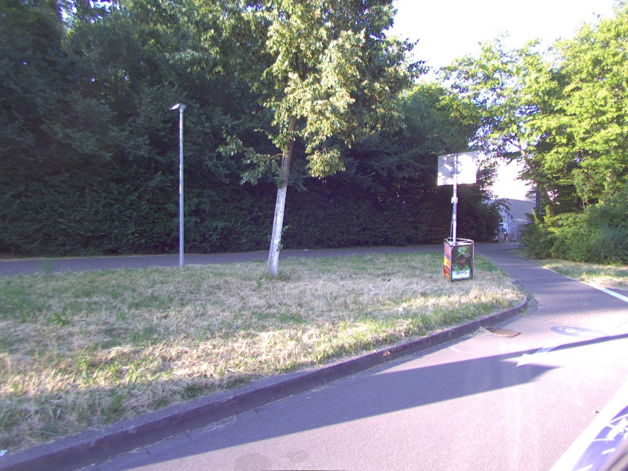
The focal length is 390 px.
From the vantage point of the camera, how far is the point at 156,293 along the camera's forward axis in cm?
651

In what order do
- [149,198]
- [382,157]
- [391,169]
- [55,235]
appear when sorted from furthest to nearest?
[391,169] → [382,157] → [149,198] → [55,235]

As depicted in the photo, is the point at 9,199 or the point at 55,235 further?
the point at 55,235

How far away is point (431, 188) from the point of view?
27367 mm

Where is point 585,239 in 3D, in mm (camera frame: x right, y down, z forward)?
(11329, 166, 16555)

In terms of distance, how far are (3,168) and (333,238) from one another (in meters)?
14.7

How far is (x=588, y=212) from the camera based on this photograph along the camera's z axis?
1722cm

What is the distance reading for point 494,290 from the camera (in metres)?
8.60

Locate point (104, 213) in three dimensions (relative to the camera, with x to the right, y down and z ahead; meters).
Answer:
(-7.66, -0.77, 14.04)

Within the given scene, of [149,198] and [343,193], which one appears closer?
[149,198]

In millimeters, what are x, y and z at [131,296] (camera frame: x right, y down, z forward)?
(-3003, 959, 6355)

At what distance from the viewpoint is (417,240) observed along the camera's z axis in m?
28.8

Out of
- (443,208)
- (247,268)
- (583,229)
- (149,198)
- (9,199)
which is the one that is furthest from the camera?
(443,208)

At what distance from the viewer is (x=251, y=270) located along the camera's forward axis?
1010cm

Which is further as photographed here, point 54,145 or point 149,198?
point 149,198

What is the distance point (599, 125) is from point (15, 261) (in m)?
23.9

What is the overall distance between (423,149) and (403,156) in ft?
4.80

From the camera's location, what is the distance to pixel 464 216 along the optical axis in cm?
3205

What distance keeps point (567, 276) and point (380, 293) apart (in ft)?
24.3

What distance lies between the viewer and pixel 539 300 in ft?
27.4

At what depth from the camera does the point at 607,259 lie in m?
15.6

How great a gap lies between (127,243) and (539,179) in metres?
20.8

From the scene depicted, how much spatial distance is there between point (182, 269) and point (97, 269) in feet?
7.29
